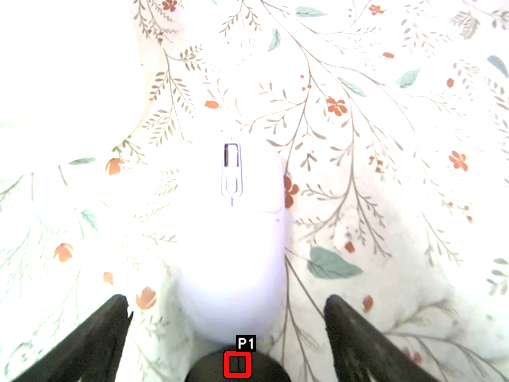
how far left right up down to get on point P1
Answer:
0.5 cm to the right / 2.9 cm down
